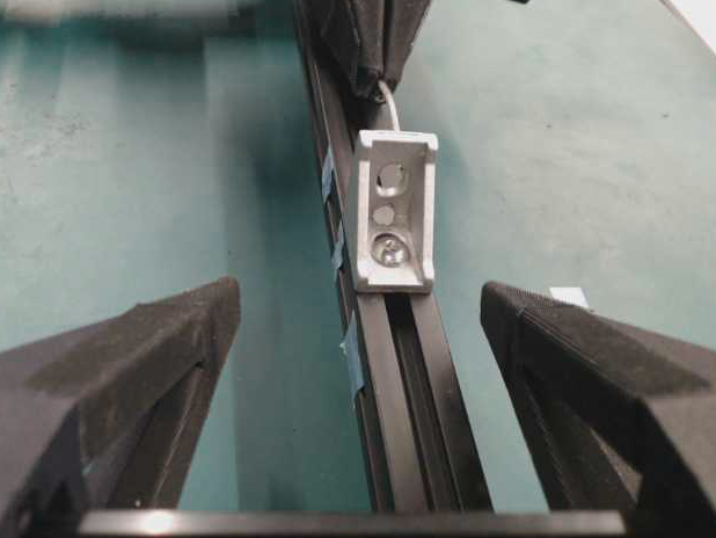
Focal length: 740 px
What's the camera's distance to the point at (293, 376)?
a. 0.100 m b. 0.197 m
b
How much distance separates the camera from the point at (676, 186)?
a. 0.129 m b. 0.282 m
b
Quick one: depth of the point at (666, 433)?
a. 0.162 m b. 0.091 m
b
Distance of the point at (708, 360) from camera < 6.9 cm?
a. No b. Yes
a
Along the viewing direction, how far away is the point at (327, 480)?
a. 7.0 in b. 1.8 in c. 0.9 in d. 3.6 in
a
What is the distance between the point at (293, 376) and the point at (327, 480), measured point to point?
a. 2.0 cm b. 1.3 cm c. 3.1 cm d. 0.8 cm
c
